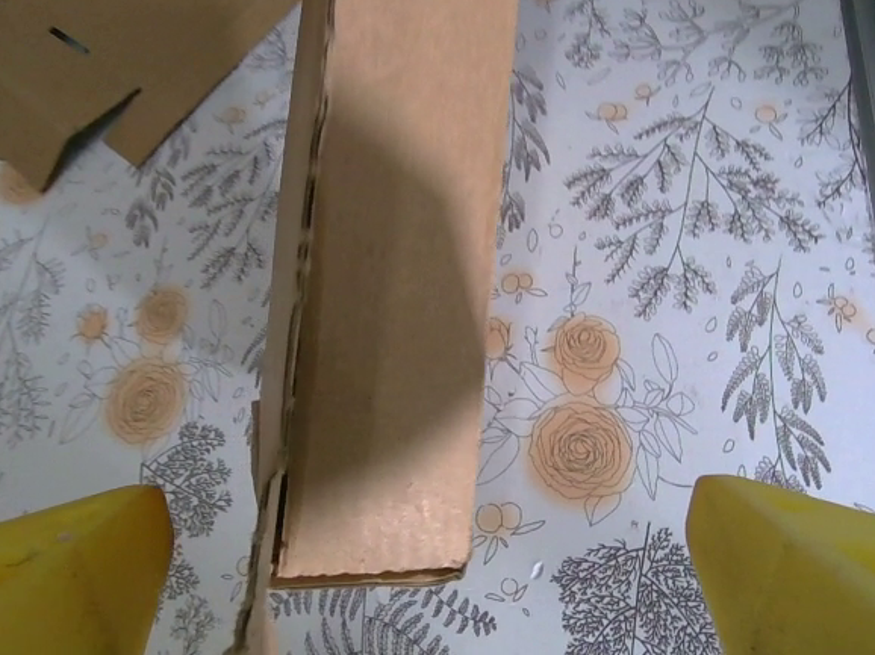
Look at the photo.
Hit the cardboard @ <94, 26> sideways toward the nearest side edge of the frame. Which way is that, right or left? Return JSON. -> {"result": "left"}
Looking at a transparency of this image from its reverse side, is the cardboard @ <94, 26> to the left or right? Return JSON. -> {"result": "right"}
